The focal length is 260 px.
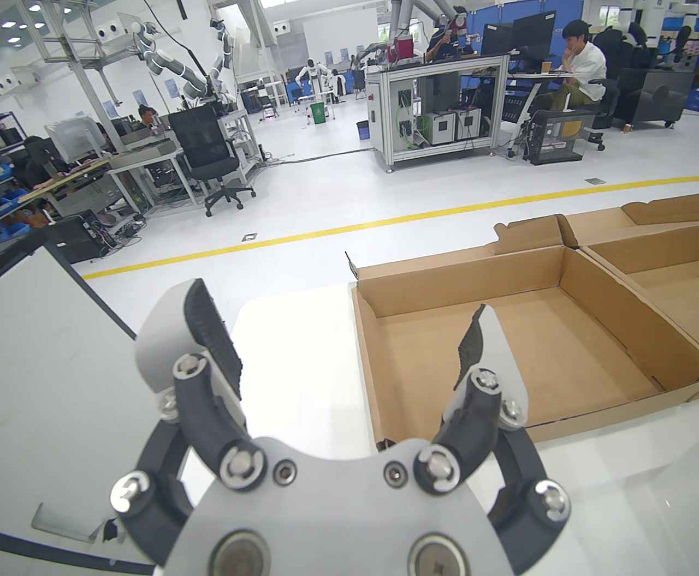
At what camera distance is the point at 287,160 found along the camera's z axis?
3.90 m

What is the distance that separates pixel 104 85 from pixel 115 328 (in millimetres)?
4861

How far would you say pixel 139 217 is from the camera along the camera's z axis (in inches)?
129.55

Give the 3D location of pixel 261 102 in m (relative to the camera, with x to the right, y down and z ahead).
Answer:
(-1.754, -4.186, 5.623)

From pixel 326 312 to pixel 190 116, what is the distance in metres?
3.25

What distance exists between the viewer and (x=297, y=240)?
2.14 meters

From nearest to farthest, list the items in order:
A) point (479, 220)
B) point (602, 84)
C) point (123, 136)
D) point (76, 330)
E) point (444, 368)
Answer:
point (444, 368) < point (76, 330) < point (479, 220) < point (602, 84) < point (123, 136)

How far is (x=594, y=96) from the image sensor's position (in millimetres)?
2285

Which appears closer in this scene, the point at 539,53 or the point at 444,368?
the point at 444,368

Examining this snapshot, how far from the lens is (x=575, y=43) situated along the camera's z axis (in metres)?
2.13

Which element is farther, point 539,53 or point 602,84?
point 602,84

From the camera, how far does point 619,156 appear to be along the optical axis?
7.849 ft

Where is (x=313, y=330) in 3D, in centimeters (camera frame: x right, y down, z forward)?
(-4.3, 6.3, 42.4)

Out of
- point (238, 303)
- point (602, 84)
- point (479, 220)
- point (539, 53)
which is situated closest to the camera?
point (238, 303)

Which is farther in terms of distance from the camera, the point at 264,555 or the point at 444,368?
the point at 444,368

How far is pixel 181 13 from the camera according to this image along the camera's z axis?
10.303ft

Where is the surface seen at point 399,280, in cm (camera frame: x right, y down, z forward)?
(8.9, -1.7, 39.1)

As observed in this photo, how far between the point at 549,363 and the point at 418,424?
6.96 inches

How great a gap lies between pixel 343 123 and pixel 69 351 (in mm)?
5460

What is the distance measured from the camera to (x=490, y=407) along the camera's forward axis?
7.2cm

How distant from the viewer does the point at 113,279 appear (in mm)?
2284

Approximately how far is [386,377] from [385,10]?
6143 mm

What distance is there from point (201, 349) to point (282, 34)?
284.85 inches
